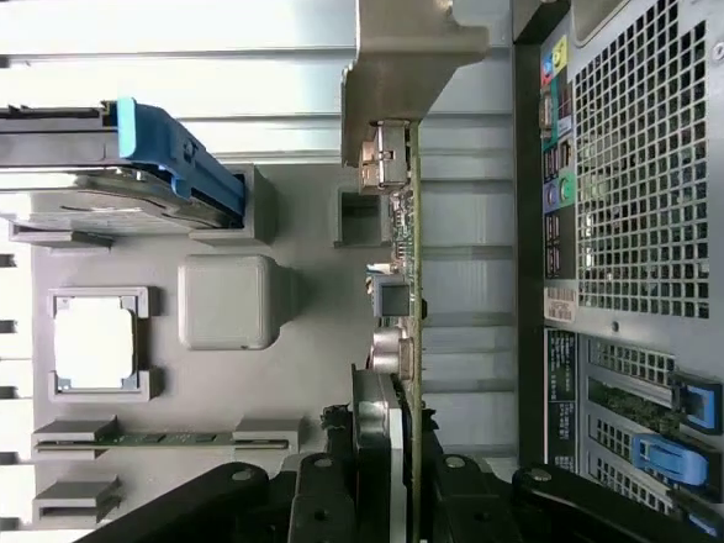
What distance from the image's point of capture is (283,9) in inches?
11.50

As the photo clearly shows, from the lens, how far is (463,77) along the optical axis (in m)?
0.293

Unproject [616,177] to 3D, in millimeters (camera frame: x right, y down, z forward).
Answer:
(105, -39, 202)

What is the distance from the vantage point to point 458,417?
0.290m

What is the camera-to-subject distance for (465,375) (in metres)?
0.291

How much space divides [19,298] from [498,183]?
11.65 inches

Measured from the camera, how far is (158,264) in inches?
11.09

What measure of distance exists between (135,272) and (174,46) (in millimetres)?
138

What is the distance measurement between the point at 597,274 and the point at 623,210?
0.033 meters

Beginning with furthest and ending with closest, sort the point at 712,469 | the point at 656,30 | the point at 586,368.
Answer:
the point at 586,368 > the point at 656,30 > the point at 712,469

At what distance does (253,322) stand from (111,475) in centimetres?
20.6

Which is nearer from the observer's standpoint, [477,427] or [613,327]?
[613,327]

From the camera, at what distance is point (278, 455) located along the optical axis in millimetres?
262

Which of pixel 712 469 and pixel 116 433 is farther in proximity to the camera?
pixel 116 433

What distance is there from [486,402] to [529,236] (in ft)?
0.333

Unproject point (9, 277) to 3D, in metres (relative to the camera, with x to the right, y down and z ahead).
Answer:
(-0.213, 0.003, 0.285)

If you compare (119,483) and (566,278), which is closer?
(566,278)

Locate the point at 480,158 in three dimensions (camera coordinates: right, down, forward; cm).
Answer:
(7.1, -6.7, 29.2)

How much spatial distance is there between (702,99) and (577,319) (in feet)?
0.373

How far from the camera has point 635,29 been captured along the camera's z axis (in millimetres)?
186

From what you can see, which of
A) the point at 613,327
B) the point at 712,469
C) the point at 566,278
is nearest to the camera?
the point at 712,469

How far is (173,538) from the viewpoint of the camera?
0.267 ft

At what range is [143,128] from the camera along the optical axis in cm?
12.8
